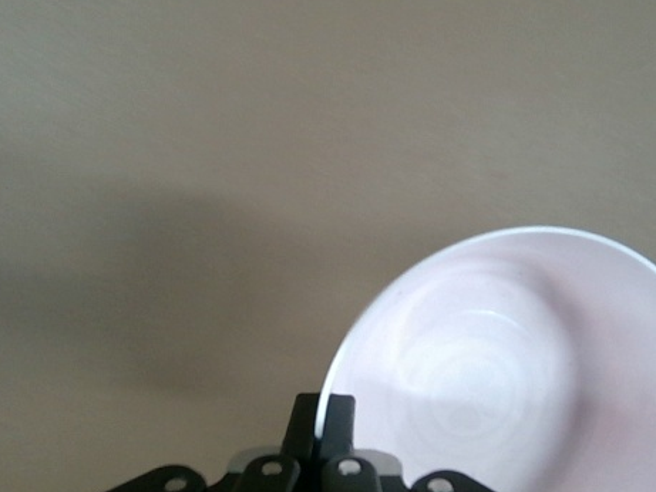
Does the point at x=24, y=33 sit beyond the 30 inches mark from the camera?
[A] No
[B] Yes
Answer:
A
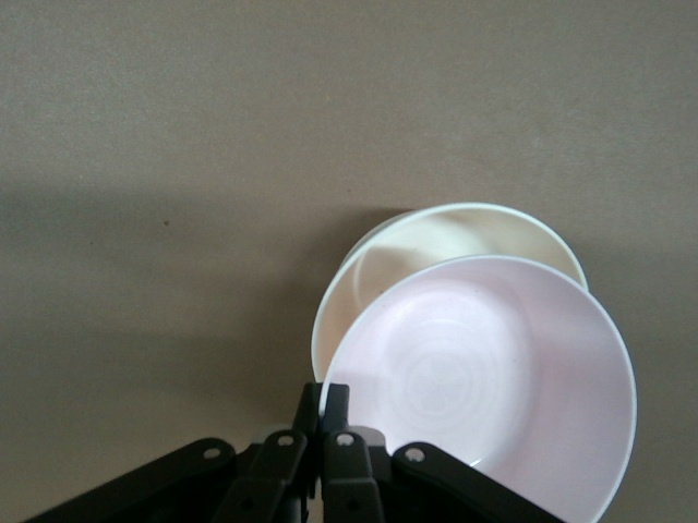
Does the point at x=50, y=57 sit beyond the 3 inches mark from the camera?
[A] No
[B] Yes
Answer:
B
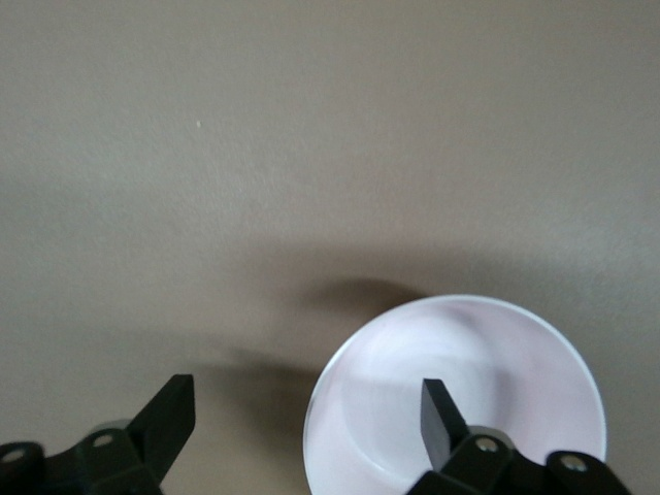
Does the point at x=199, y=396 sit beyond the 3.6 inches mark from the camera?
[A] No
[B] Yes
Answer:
B
